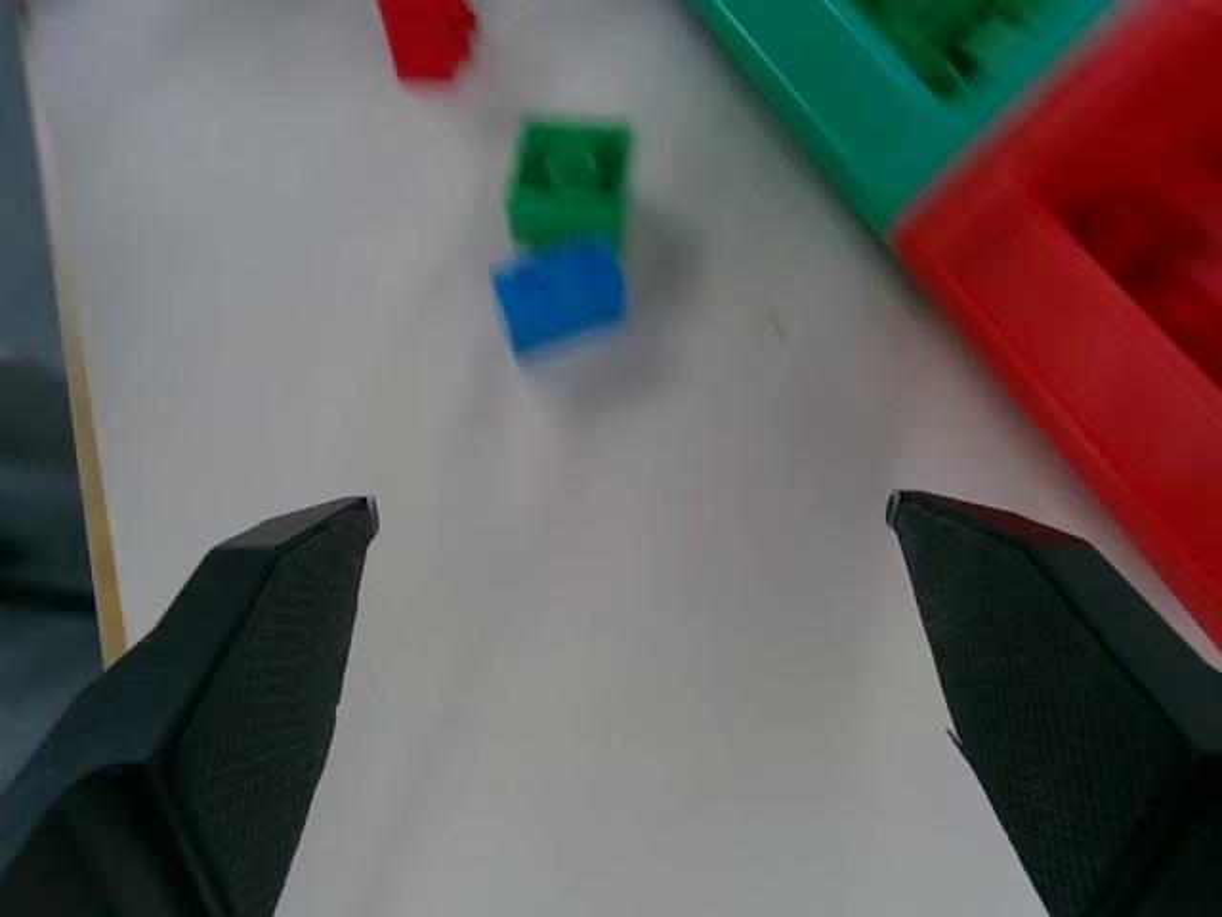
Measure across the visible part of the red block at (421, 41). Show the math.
True size ~ 2.7 cm
Endpoints: (388, 41), (472, 41)
Size in the image = 472 - 388 = 84 px
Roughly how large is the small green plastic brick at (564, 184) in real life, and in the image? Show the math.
True size ~ 3.2 cm
Endpoints: (511, 183), (627, 187)
Size in the image = sqrt((627 - 511)**2 + (187 - 183)**2) = 116 px
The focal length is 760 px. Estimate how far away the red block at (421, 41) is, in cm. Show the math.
Distance = focal length * true size / size in the image = 760 * 2.7 / 84 = 24.4 cm
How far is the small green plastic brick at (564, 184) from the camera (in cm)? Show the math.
Distance = focal length * true size / size in the image = 760 * 3.2 / 116 = 21.0 cm
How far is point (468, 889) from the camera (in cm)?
14.9
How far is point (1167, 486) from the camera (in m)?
0.160
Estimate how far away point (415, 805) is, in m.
0.157
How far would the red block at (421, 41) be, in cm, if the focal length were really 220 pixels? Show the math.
Distance = focal length * true size / size in the image = 220 * 2.7 / 84 = 7.1 cm
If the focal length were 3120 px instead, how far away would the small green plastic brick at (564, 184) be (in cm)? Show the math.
Distance = focal length * true size / size in the image = 3120 * 3.2 / 116 = 86.1 cm
